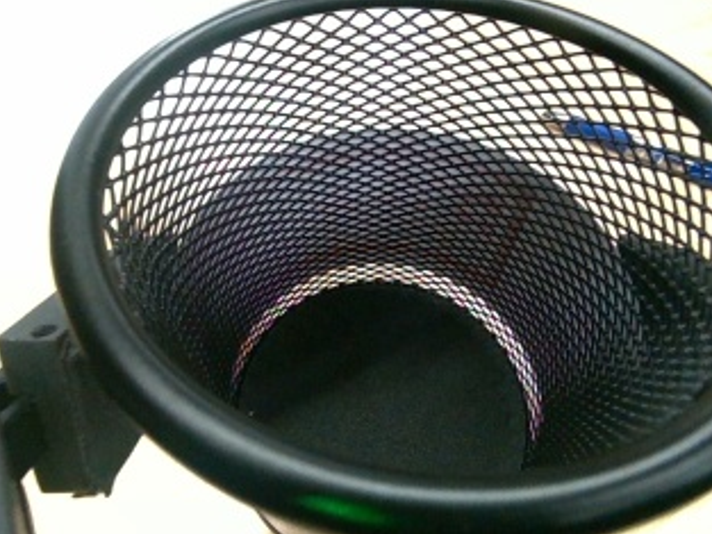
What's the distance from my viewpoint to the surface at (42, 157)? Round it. 0.28 meters or so.
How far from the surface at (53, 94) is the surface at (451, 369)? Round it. ~0.31 meters
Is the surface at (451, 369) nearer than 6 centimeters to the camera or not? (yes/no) No.
